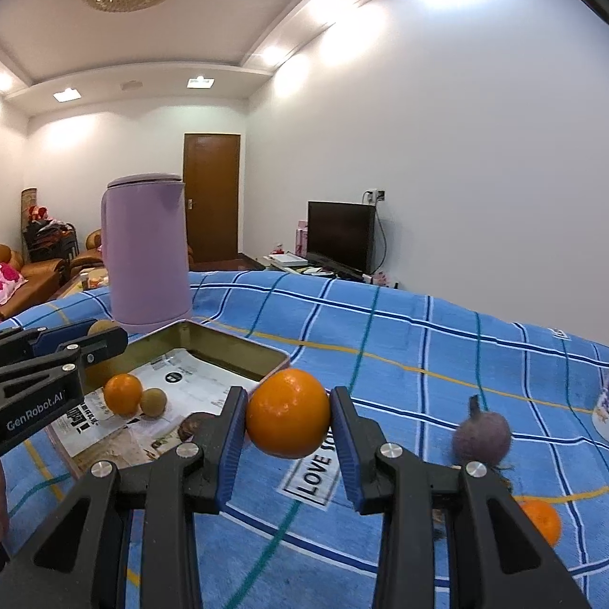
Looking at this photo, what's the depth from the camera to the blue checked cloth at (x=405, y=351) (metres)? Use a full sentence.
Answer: Seen from the camera, the blue checked cloth at (x=405, y=351) lies at a depth of 0.340 m.
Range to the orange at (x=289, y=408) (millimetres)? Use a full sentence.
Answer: The camera sees the orange at (x=289, y=408) at a depth of 103 mm.
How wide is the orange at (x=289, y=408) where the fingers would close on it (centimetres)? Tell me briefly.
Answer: The estimated width of the orange at (x=289, y=408) is 3.2 cm.
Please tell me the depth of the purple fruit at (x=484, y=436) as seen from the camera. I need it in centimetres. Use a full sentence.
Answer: The camera sees the purple fruit at (x=484, y=436) at a depth of 16.5 cm.
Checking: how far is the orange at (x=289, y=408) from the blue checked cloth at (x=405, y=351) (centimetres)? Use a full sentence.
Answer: The straight-line distance between the orange at (x=289, y=408) and the blue checked cloth at (x=405, y=351) is 27.9 cm.
